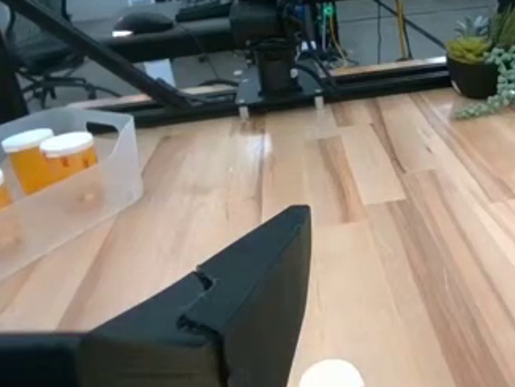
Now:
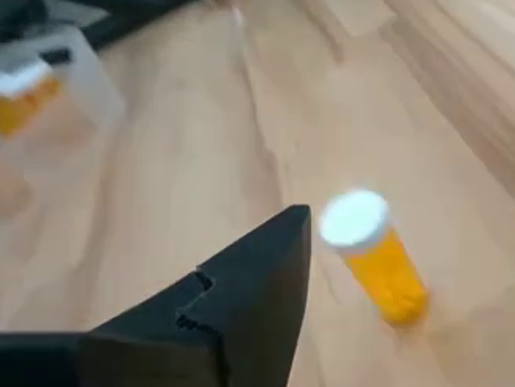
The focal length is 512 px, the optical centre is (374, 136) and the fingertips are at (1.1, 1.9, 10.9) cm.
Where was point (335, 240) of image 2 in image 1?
out of view
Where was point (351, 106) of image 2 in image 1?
[343, 264]
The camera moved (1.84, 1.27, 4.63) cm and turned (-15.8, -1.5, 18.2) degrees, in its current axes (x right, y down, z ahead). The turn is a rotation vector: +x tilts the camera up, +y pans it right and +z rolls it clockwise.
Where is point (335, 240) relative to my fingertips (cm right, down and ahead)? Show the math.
In image 1: out of view, so can't triangulate
Estimated depth ~ 18.4 cm
Right of the camera = (x - centre x) * depth / focal length = (335 - 374) * 18.4 / 512 = -1.4 cm
Down from the camera = (y - centre y) * depth / focal length = (240 - 136) * 18.4 / 512 = 3.7 cm
Offset = (right, down, depth) - fingertips = (-1.4, 3.7, 18.4) - (1.1, 1.9, 10.9) = (-2.5, 1.8, 7.5) cm
Between the fingers? no
